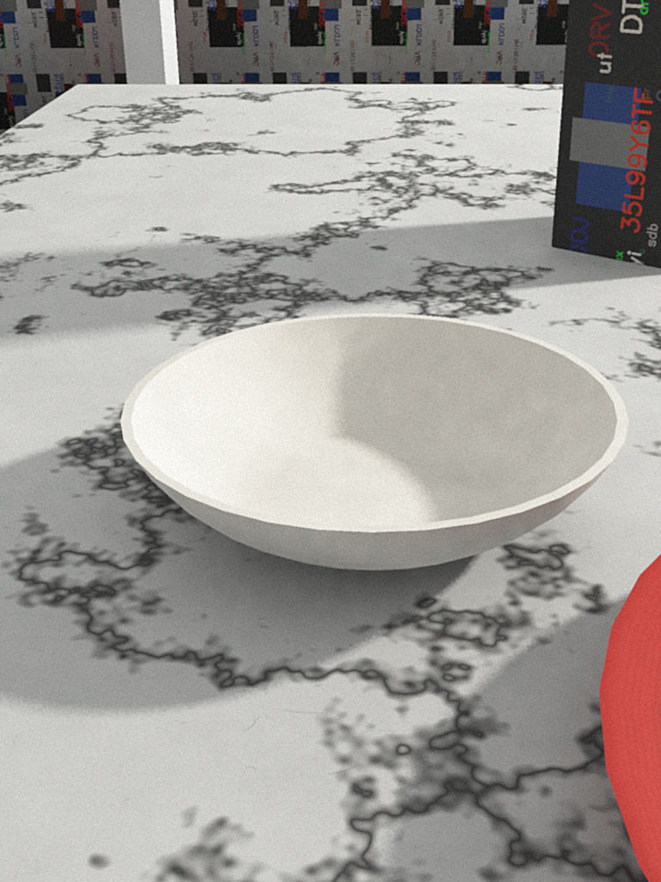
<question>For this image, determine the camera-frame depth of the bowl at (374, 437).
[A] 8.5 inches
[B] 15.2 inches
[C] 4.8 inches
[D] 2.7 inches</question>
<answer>B</answer>
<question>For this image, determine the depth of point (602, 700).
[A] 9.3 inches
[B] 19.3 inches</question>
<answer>A</answer>
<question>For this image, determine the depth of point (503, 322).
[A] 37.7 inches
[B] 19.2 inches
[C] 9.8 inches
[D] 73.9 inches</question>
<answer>B</answer>
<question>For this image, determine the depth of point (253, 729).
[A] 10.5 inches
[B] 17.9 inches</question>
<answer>A</answer>
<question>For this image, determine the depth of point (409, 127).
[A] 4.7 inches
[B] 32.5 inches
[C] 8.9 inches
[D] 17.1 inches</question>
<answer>B</answer>
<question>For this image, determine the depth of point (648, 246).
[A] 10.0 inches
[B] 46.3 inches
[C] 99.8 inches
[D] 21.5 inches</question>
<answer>D</answer>
